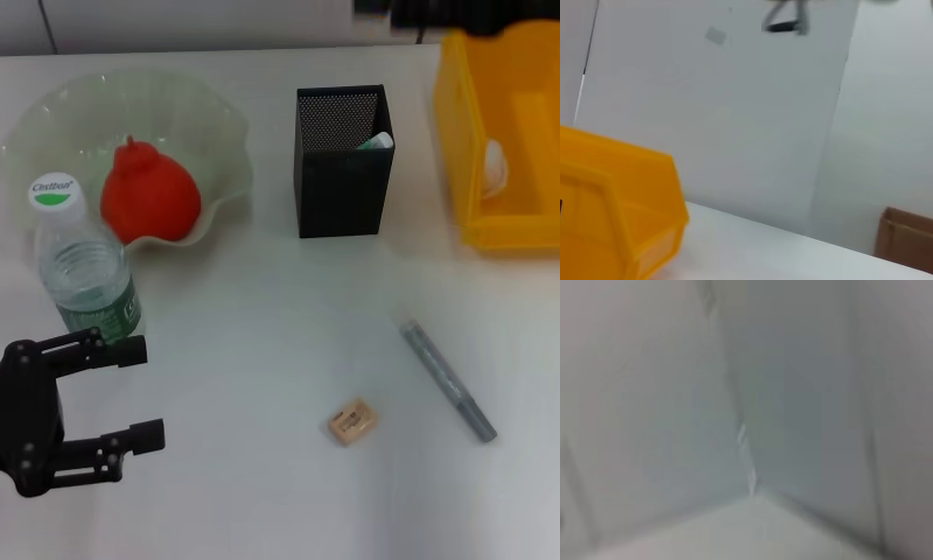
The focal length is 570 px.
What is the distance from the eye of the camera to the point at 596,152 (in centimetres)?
58.2

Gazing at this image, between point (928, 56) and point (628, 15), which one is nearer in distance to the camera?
point (628, 15)

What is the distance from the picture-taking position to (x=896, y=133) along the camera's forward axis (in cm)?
260.0

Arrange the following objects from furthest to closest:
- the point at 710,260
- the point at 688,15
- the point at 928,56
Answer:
the point at 928,56, the point at 688,15, the point at 710,260

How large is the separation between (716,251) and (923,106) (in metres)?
2.086

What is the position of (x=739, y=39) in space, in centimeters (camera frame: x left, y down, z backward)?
(1.1, -15.3, -85.9)

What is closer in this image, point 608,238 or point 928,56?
point 608,238

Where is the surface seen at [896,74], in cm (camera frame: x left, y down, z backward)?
(-66.7, -29.5, -256.3)

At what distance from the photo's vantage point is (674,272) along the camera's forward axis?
587 millimetres

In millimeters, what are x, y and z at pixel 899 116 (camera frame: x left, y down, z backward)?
(-684, -108, -2588)

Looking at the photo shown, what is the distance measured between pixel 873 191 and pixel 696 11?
6.386ft

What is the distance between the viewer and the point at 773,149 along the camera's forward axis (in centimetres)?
87.1

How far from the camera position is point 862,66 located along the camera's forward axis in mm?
2581

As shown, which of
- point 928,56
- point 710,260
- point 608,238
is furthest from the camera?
point 928,56

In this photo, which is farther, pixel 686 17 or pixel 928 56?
pixel 928 56

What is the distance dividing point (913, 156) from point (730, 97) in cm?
190.5

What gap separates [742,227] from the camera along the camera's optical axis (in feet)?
2.601

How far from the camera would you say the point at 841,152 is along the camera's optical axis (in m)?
2.639

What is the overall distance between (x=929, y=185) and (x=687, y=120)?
1976mm

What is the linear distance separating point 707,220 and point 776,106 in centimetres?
20.4

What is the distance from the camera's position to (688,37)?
2.853 ft

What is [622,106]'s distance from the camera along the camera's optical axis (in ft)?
2.940

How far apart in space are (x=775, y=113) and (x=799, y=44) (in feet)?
0.359
